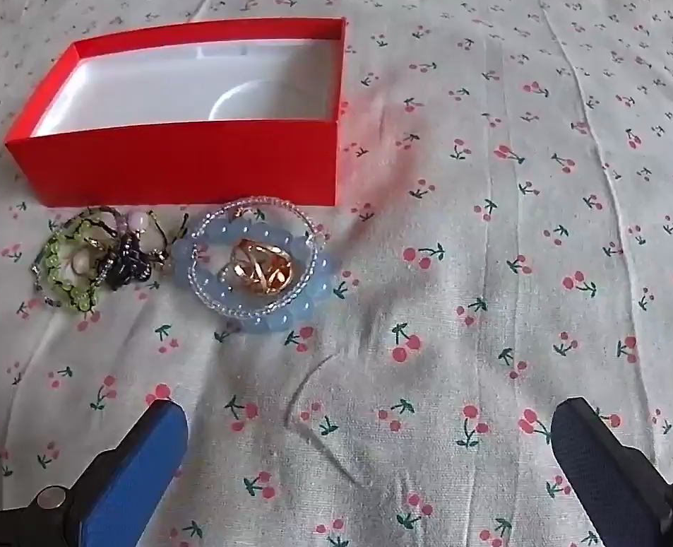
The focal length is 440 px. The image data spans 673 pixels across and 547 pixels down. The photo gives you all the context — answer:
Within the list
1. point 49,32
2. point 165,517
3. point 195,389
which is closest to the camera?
point 165,517

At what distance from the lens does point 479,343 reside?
0.589 feet

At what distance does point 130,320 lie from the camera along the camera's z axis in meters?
0.19

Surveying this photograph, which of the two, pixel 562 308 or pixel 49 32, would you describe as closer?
pixel 562 308

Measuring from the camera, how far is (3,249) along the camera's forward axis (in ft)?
0.69

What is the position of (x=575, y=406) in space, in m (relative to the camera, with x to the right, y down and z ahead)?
(0.057, 0.032, 0.090)

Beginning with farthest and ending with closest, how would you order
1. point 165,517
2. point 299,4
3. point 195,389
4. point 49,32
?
point 49,32 → point 299,4 → point 195,389 → point 165,517

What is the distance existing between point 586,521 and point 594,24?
415 millimetres

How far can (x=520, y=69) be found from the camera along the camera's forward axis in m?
0.27

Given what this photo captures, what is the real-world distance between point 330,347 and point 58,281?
150 mm

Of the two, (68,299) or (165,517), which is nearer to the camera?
(165,517)

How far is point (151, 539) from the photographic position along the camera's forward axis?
0.446 feet

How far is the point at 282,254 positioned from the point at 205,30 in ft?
0.50

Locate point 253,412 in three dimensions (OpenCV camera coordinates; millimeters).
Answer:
(-34, 56, 167)

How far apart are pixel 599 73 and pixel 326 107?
0.769 ft

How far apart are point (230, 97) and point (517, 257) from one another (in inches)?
6.78

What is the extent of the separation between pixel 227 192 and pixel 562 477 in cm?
20.4

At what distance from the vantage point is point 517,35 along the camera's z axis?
29.1 cm

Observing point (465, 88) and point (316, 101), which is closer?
point (316, 101)

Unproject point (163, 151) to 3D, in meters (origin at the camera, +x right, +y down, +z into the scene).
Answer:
(-0.083, -0.058, 0.190)

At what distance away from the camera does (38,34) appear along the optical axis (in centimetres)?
32.8

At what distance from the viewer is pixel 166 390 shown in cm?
17.4

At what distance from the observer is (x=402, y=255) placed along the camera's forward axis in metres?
0.20
